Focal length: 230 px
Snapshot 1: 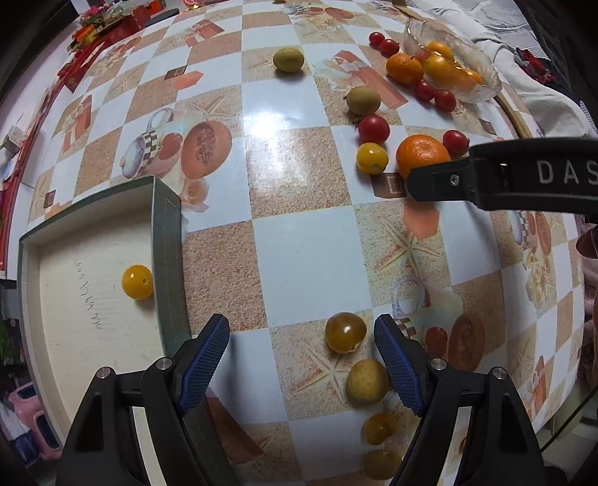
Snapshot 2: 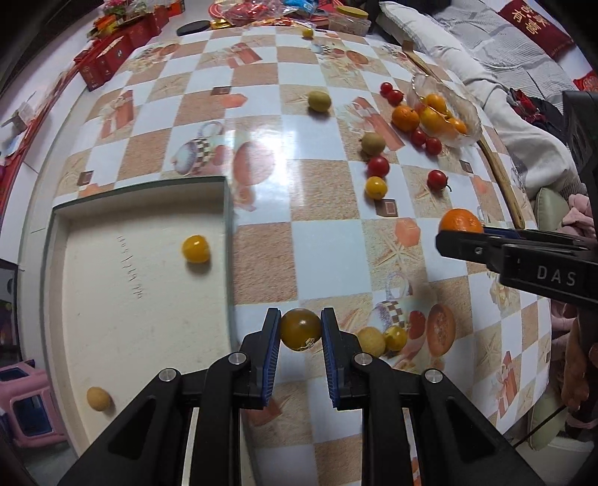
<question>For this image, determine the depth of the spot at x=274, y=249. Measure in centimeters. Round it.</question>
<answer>19 cm.</answer>
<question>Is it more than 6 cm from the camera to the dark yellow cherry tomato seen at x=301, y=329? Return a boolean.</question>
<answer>True</answer>
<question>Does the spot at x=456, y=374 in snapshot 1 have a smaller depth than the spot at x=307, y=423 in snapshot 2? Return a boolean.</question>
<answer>True</answer>
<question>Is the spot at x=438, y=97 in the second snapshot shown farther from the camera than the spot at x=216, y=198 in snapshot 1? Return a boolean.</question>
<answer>True</answer>
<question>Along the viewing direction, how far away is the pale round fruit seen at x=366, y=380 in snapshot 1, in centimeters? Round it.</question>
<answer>11 cm.</answer>
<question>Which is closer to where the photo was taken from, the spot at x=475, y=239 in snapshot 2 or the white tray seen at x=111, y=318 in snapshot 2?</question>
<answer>The spot at x=475, y=239 in snapshot 2.</answer>
